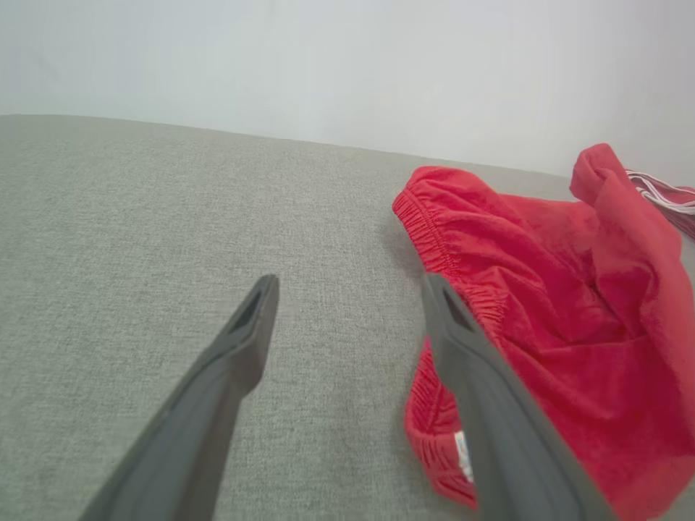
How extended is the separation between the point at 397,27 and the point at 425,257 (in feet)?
1.53

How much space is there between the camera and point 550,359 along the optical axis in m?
0.18

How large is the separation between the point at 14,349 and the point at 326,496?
15.6 cm

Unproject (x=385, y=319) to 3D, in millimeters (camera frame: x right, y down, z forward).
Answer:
(23, 35, 203)

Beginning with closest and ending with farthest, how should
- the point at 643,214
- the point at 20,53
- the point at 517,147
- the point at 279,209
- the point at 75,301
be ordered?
the point at 75,301 → the point at 643,214 → the point at 279,209 → the point at 20,53 → the point at 517,147

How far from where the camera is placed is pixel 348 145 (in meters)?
0.61

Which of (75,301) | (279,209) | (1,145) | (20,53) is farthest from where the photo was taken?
(20,53)

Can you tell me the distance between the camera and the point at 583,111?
62.8 centimetres

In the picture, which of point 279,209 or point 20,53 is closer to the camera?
point 279,209

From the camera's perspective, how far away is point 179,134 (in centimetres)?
36.9

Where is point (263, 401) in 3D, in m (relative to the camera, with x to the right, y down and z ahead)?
(-0.038, 0.065, 0.156)

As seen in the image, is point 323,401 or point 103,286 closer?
point 323,401

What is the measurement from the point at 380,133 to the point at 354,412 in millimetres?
537

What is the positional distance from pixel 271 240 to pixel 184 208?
0.232 feet

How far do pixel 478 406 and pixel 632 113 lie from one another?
82.3 cm

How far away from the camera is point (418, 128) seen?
612 millimetres

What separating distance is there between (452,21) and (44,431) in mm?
652

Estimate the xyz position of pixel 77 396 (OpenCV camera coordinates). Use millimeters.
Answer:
(-117, 59, 143)

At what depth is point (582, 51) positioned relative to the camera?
57.2cm

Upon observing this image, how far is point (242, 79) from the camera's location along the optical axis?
535 millimetres

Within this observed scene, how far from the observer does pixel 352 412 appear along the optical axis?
0.16 meters

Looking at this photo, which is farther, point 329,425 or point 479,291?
point 479,291

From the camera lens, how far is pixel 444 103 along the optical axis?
1.949 ft
